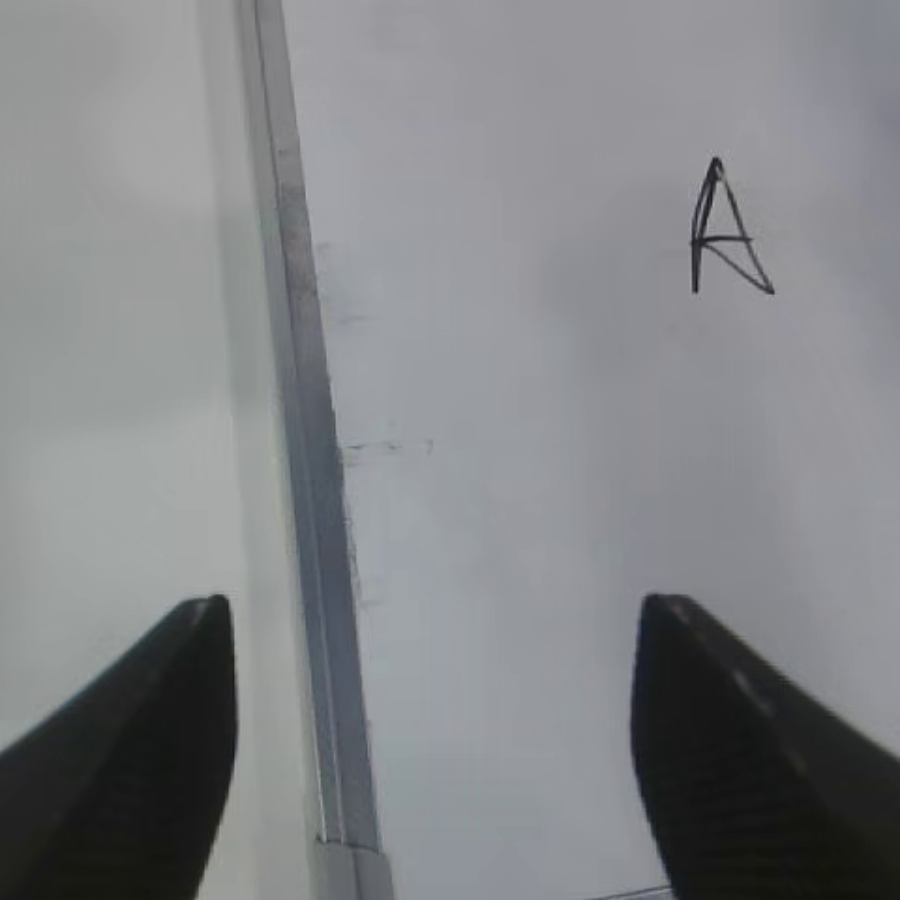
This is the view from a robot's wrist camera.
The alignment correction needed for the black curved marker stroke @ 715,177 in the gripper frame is 12 cm to the right and 3 cm up.
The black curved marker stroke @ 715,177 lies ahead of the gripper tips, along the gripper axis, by 30 cm.
